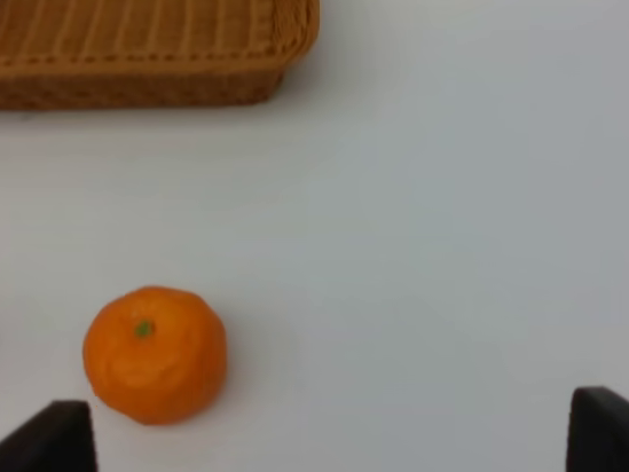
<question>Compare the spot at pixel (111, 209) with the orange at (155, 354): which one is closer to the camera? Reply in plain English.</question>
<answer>Looking at the spot at pixel (111, 209) and the orange at (155, 354), what sits nearer the lens is the orange at (155, 354).</answer>
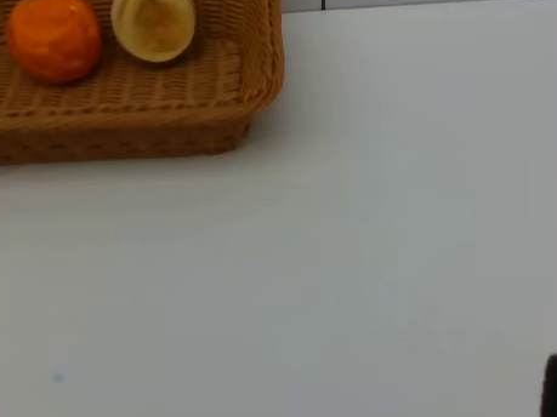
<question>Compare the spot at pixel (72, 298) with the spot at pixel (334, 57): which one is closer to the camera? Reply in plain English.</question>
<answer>Looking at the spot at pixel (72, 298) and the spot at pixel (334, 57), what sits nearer the lens is the spot at pixel (72, 298).</answer>
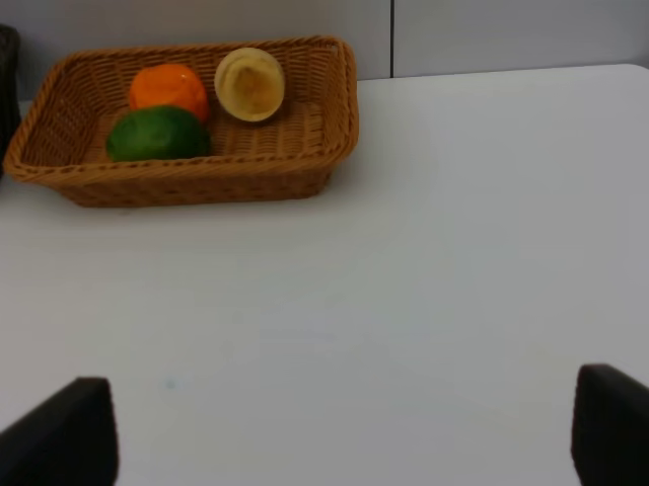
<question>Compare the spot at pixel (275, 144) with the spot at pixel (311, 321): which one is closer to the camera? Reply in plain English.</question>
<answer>Looking at the spot at pixel (275, 144) and the spot at pixel (311, 321), what sits nearer the lens is the spot at pixel (311, 321).</answer>
